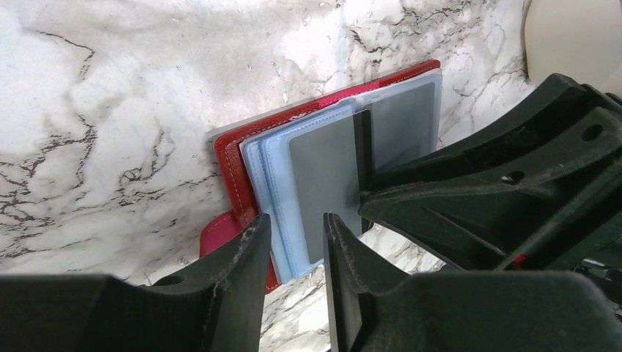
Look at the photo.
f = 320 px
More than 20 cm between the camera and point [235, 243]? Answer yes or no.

No

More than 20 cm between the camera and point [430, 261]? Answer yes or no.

Yes

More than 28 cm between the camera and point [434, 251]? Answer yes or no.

No

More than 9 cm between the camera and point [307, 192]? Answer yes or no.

Yes

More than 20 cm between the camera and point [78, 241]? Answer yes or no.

No

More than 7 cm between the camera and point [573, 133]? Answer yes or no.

Yes

